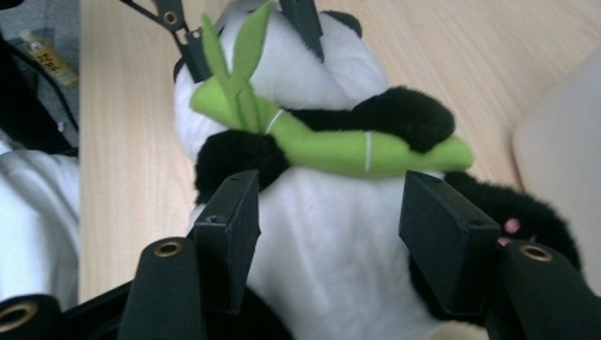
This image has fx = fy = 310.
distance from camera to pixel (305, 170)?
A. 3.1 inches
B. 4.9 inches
B.
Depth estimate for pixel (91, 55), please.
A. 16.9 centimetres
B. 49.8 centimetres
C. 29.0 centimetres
C.
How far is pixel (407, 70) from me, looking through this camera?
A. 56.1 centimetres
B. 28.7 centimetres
B.
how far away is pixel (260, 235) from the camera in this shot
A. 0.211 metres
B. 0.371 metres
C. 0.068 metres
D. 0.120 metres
D.
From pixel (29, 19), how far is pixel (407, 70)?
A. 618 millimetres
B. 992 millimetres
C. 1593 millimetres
C.
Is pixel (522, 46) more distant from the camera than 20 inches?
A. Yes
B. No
B.
